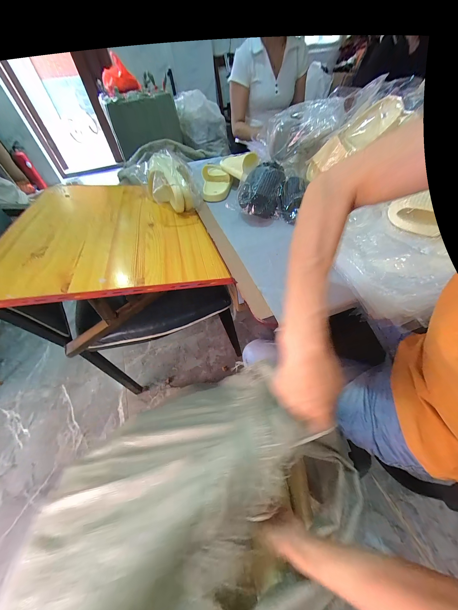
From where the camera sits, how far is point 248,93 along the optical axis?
3.438 ft

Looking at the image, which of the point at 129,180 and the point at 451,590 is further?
the point at 129,180

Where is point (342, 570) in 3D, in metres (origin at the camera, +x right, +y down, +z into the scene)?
(0.152, 0.356, 0.286)

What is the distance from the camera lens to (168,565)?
0.269 meters

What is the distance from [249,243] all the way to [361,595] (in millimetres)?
590

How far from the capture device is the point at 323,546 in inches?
12.41

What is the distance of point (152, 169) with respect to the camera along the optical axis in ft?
2.173

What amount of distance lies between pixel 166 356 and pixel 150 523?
908 mm

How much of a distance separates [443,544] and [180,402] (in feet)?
3.043

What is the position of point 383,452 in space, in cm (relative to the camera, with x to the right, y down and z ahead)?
(29.9, 28.6, 41.1)

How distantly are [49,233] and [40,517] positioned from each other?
0.598 meters

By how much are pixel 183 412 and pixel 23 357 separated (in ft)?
4.197

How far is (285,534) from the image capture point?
344 mm

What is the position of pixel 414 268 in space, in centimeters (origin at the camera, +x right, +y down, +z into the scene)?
(35.0, -6.9, 40.1)

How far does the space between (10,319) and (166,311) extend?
38.2 cm

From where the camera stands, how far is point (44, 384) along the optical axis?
1113 millimetres

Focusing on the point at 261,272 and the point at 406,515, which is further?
the point at 406,515

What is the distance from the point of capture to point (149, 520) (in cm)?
28.2

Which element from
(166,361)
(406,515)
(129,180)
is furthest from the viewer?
(166,361)

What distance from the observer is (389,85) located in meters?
0.535

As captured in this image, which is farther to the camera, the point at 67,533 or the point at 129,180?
the point at 129,180

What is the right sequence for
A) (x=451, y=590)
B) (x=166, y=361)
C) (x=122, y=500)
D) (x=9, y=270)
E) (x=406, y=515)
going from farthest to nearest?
(x=166, y=361)
(x=406, y=515)
(x=9, y=270)
(x=122, y=500)
(x=451, y=590)

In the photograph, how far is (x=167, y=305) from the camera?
690 millimetres
